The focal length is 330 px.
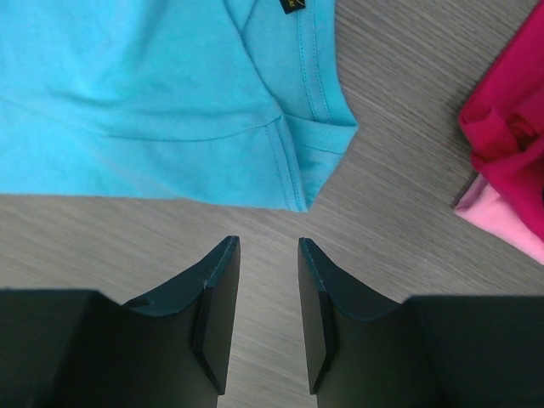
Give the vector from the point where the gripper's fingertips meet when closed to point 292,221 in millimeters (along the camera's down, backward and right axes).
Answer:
(-5, -90, 17)

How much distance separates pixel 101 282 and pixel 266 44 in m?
0.206

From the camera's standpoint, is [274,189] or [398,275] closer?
[274,189]

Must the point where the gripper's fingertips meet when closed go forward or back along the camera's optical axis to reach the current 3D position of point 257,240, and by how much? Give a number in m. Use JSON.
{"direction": "forward", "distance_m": 0.093}

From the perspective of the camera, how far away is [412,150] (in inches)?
8.86

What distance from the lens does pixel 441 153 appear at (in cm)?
22.6

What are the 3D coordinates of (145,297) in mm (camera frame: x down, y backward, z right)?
(22, -77, -29)

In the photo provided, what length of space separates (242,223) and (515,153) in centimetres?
17.5

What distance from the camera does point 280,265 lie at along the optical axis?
0.817 ft

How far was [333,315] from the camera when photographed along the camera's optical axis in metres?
0.065

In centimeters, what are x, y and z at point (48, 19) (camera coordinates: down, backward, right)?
(-10.9, -19.5, -13.3)

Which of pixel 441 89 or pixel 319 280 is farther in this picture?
pixel 441 89

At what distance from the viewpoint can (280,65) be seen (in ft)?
0.672

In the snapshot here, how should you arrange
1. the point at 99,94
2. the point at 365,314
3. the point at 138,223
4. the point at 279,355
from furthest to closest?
the point at 279,355
the point at 138,223
the point at 99,94
the point at 365,314

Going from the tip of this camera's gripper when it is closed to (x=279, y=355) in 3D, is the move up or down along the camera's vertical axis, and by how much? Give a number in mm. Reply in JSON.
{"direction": "down", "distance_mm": 108}

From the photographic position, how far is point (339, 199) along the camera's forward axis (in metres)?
0.235

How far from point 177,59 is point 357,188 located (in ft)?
0.471

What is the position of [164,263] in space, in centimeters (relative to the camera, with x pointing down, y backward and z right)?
(4.4, -24.6, -8.1)

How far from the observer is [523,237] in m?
0.225

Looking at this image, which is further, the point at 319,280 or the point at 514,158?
the point at 514,158

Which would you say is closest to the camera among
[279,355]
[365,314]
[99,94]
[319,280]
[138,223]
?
[365,314]

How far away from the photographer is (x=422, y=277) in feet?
0.837

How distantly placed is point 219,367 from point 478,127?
0.189m

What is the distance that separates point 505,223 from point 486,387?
0.775ft

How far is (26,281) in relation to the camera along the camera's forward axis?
24.8cm

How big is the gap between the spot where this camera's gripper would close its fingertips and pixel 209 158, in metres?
0.093

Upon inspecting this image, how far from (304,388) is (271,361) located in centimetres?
4.0
